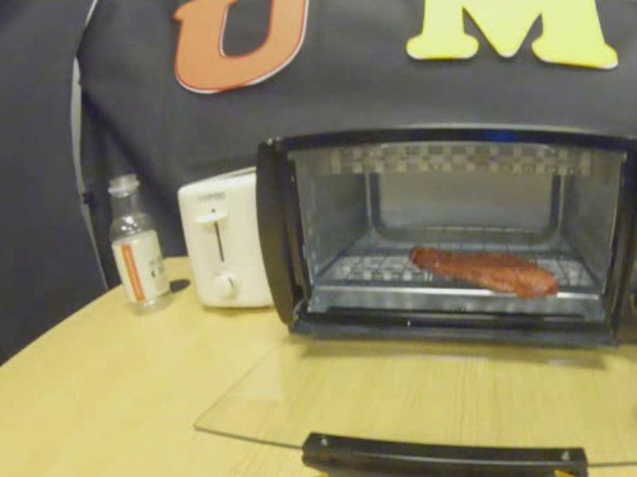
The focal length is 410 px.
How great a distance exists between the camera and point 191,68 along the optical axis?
710mm

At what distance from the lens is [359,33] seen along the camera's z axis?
2.030 ft

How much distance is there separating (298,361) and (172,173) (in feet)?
1.89

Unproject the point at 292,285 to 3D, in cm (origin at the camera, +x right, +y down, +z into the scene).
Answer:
(-2.2, 4.3, 33.8)

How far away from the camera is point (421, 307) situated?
319mm

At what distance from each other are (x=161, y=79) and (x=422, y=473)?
2.827 ft

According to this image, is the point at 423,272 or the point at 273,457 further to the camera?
the point at 423,272

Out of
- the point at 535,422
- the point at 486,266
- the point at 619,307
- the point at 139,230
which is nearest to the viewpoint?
the point at 535,422

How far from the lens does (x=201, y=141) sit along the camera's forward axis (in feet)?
2.39

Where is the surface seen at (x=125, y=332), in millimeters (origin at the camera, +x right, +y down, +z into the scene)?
(-246, 111, 453)

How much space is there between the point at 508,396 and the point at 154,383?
29.7 cm

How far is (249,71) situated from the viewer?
2.240 ft

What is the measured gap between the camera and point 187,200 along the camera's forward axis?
43.5cm

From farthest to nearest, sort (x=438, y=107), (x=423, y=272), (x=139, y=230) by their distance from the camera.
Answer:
(x=438, y=107) > (x=139, y=230) > (x=423, y=272)

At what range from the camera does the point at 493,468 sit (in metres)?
0.13

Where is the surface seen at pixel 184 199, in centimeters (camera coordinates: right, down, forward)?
(-15.2, -5.6, 43.8)

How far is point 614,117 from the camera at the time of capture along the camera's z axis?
19.91 inches

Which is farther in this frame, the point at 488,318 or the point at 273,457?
the point at 488,318

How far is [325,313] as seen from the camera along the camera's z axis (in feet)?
1.12

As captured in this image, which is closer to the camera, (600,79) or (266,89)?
(600,79)

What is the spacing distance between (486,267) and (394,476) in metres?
0.21

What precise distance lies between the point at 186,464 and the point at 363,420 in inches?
5.03

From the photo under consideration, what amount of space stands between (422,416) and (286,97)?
0.62 metres
